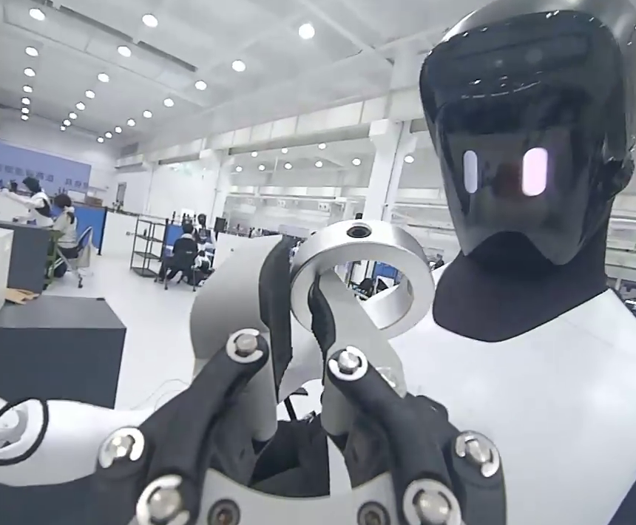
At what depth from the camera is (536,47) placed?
0.801 ft

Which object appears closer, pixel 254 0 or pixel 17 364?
pixel 17 364

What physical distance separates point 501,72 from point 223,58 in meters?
6.841

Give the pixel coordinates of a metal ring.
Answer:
[356, 244]

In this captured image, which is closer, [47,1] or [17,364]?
[17,364]

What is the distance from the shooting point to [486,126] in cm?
29.1

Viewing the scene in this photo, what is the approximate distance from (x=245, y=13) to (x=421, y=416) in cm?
605.9

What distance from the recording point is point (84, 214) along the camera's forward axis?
5.814 metres

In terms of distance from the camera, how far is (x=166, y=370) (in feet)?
9.587

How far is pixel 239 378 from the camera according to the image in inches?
3.04

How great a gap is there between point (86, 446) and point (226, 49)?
21.697ft

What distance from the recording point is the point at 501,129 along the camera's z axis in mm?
286

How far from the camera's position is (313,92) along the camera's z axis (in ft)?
21.675

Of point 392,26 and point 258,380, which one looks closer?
point 258,380

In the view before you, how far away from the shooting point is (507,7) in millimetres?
258

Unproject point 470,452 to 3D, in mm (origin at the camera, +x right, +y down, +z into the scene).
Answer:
(32, 40, 73)

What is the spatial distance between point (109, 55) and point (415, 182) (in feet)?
20.520

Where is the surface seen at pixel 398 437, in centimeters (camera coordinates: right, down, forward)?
(1.7, 3.6, 7.3)
